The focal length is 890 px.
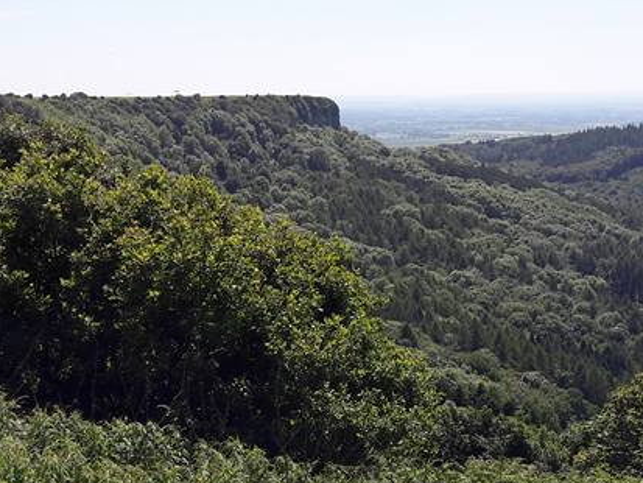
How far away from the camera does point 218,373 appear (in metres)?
22.5

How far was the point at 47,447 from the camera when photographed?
51.4ft

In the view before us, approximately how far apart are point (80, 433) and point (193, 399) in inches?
202

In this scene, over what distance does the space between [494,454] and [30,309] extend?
1305 inches

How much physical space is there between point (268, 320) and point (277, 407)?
2124mm

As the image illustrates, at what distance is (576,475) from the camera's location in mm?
22506

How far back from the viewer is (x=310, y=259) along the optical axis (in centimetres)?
2524

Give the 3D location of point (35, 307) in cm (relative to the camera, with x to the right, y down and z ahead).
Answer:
(-679, 159, 2188)

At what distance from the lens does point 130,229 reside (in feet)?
74.3

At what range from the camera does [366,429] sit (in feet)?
70.8

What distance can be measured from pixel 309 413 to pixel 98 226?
7120 millimetres

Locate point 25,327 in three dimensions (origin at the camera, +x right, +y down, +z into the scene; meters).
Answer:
(-7.04, 2.08, 21.98)

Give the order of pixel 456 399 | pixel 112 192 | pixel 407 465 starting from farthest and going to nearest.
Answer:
pixel 456 399 > pixel 112 192 > pixel 407 465

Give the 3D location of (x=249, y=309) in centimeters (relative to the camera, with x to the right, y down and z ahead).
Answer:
(-170, 164, 2174)

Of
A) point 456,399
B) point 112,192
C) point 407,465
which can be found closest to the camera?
point 407,465

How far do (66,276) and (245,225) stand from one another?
4.95 meters

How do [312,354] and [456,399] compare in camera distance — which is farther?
[456,399]

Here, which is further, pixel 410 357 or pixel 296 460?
pixel 410 357

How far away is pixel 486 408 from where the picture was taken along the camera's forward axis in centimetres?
6059

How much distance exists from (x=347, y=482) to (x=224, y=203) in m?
11.2

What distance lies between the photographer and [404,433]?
22541mm

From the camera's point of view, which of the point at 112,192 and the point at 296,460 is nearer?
the point at 296,460

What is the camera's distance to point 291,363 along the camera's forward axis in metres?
21.9
